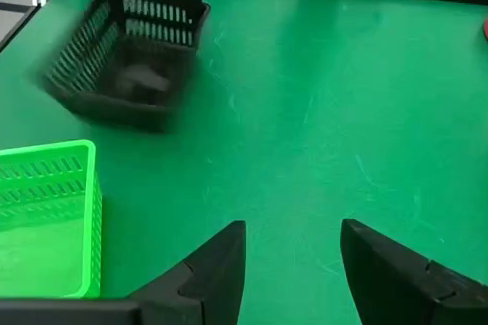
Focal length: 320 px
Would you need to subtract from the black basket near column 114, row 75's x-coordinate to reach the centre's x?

No

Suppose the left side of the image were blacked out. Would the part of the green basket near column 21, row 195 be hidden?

Yes

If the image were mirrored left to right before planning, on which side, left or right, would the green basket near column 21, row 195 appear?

Right

